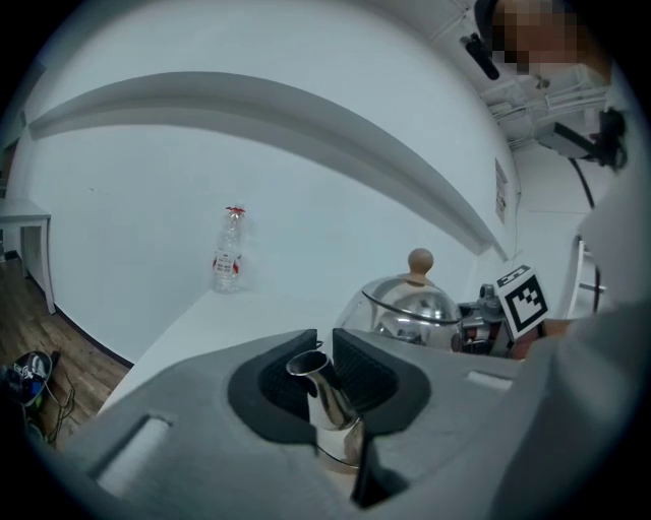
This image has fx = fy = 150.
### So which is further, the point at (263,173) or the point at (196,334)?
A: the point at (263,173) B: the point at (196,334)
A: the point at (263,173)

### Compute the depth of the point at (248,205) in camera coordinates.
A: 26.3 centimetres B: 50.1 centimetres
B: 50.1 centimetres

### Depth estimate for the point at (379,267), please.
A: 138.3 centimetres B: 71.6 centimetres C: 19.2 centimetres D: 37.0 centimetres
B: 71.6 centimetres

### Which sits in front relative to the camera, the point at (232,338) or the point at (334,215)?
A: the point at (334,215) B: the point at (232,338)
B: the point at (232,338)

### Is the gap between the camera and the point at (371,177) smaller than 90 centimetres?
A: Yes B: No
A: Yes

